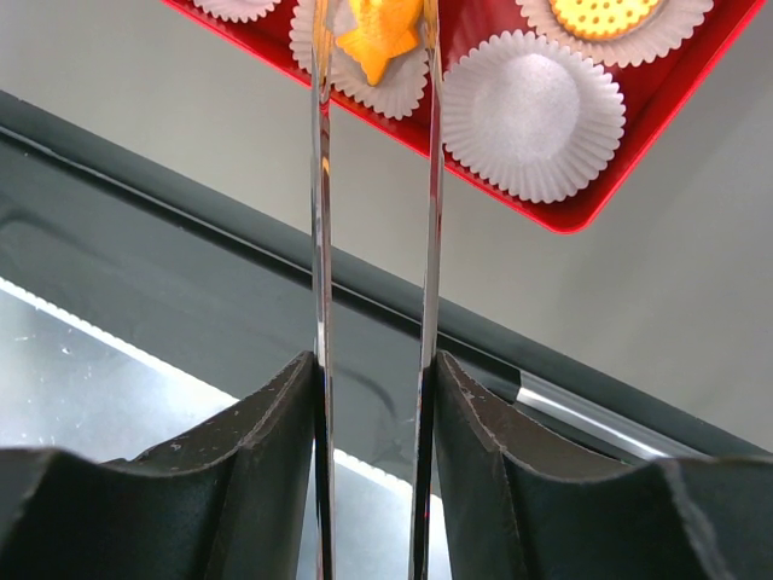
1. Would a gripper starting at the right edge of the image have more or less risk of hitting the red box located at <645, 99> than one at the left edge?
more
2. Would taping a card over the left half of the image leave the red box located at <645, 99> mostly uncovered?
yes
